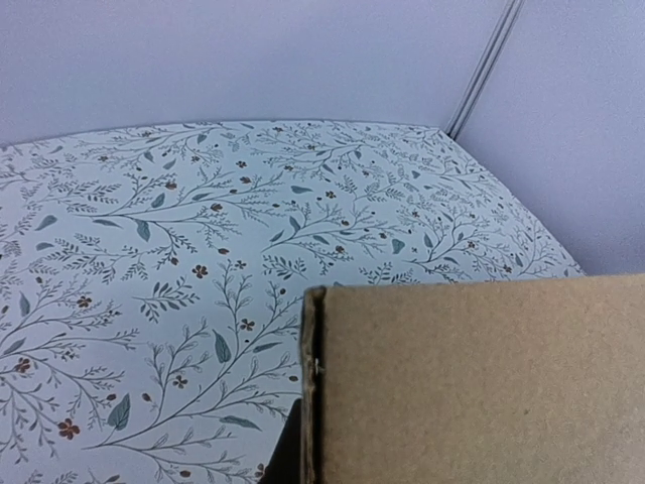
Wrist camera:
Operator: Give the depth of pixel x=482, y=49 relative to the camera. A rough figure will do.
Robot: Approx. 736 mm.
Operator: Give the depth of pixel x=251, y=459 relative to the camera. A rough figure will do.
Robot: Approx. 232 mm.
Operator: Give the depth of pixel x=106, y=20 relative to the camera. A rough figure will do.
Robot: Approx. 363 mm.
Operator: Give the depth of pixel x=220, y=339 relative to the camera. A rough figure will do.
Robot: Approx. 302 mm.
Operator: Give the depth of pixel x=597, y=86 relative to the camera. A rough figure will do.
Robot: Approx. 535 mm.
